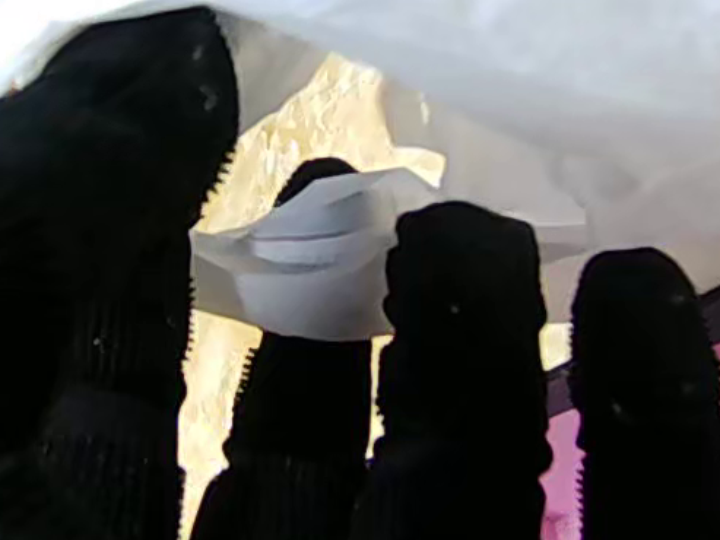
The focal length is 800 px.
What's the range from the camera to pixel (646, 283)? No need to be exact. Say it as you would aloud.
Answer:
one hundred thirty-four millimetres
Please identify which of pixel (383, 539) and pixel (113, 27) is nearest the camera.
Answer:
pixel (113, 27)
From the camera's point of view, which is nearer: pixel (91, 73) or pixel (397, 470)?
Answer:
pixel (91, 73)
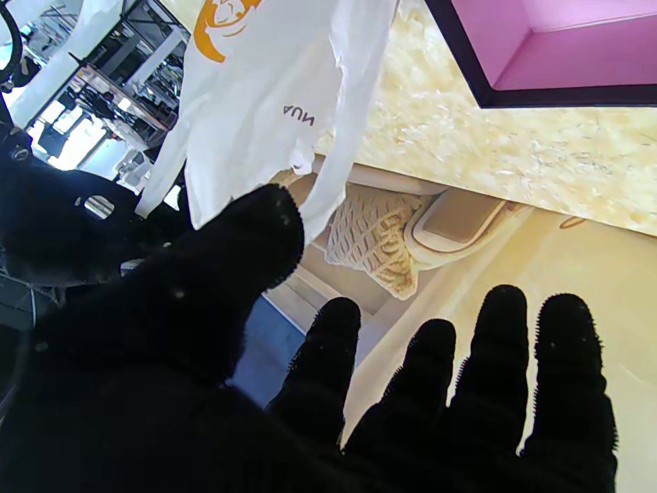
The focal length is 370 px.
What's the range from the camera to pixel (652, 424)? No need to be exact. Say it as you would aloud.
Answer:
three hundred three millimetres
Please identify which of pixel (634, 445) and pixel (478, 224) is nearest the camera.
Answer:
pixel (634, 445)
From the camera's point of view, which is nearer: pixel (1, 172) or pixel (416, 247)?
Answer:
pixel (1, 172)
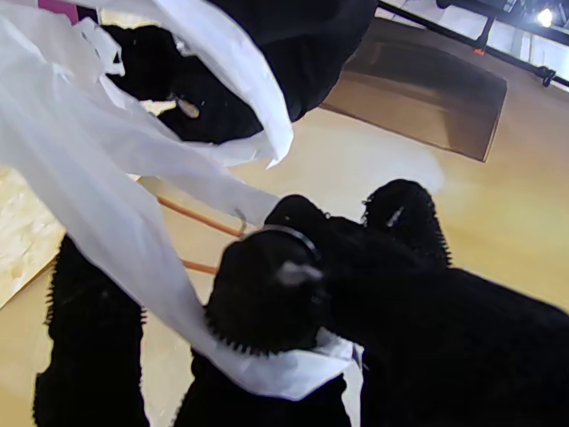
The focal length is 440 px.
What's the range from the camera to pixel (35, 268)? No need to be exact. Say it as you would aloud.
Answer:
four hundred fifty-seven millimetres
Please identify which of pixel (90, 203) and pixel (498, 396) is nearest the camera.
Answer:
pixel (498, 396)
From the camera's point of view, which is nearer: pixel (10, 242) or pixel (328, 54)?
Answer:
pixel (328, 54)
